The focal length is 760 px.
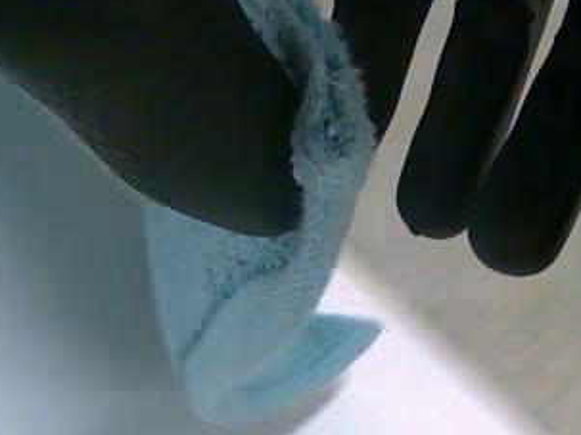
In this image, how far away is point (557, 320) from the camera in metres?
0.632

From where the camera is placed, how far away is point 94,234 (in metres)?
0.452

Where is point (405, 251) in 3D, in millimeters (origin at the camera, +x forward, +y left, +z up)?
(671, -103, -31)

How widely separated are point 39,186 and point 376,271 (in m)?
0.321

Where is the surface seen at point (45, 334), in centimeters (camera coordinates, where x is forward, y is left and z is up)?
(36.9, 11.3, -5.5)

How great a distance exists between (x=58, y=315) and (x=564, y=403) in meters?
0.458

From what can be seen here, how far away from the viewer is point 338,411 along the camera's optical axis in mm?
471

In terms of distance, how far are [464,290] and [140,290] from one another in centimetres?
32.3

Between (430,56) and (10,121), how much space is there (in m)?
0.324

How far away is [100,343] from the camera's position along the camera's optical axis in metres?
0.386

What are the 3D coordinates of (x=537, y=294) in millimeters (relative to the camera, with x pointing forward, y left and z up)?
(634, -215, -66)

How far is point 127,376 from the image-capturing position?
37.9cm

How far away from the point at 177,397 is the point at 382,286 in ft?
1.020

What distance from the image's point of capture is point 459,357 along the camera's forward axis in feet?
2.166

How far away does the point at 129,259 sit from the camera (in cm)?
45.4

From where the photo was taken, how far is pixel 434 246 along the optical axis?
66.0 cm

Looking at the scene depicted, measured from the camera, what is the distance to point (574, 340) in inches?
24.80
